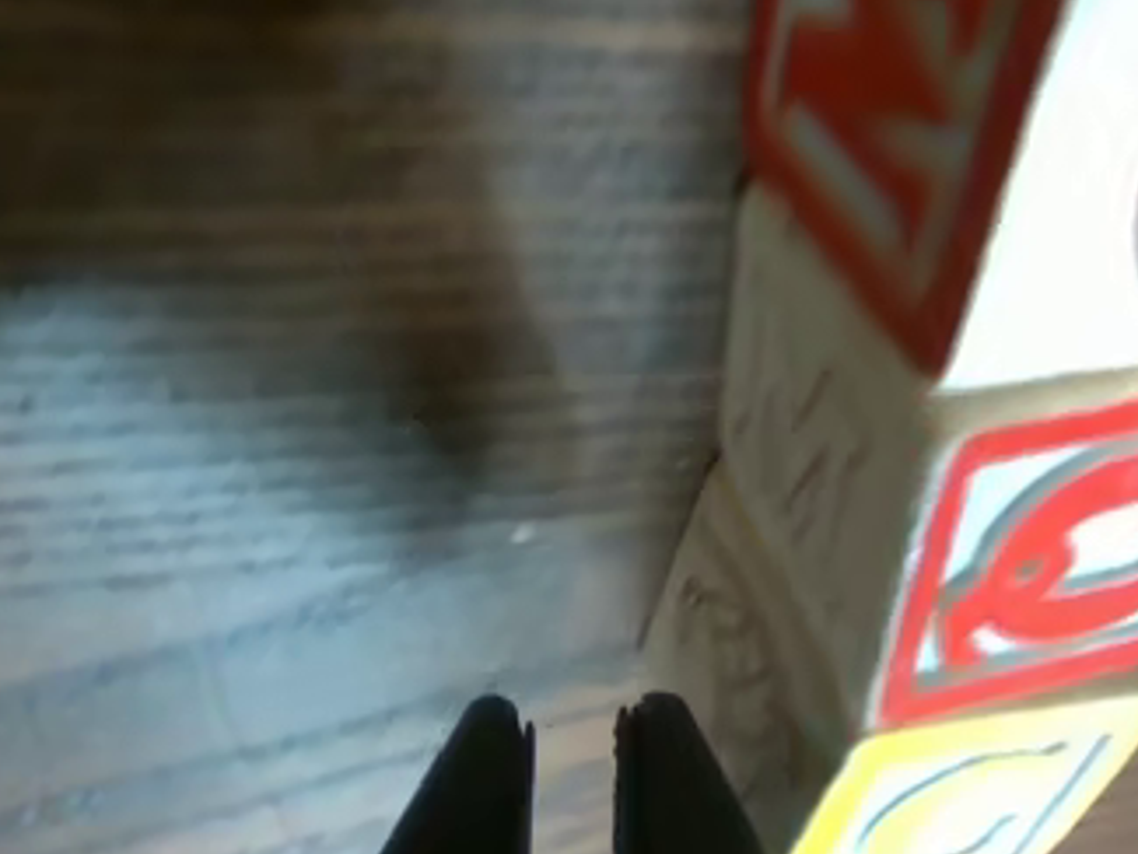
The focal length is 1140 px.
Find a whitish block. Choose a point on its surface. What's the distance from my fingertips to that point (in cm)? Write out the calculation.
Where the fingertips would meet: pixel (545, 754), depth ≈ 9.5 cm
Whitish block: pixel (915, 817), depth ≈ 9.3 cm
Forward = object depth − fingertip depth = 9.3 − 9.5 = -0.2 cm
Right of the fingertips ≈ 3.0 cm
Down from the fingertips ≈ 0.4 cm
Distance = √(forward² + right² + down²) = √((-0.2)² + 3.0² + 0.4²) = 3.0 cm
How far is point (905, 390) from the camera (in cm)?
6.5
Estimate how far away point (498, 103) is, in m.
0.077
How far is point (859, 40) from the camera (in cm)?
6.4
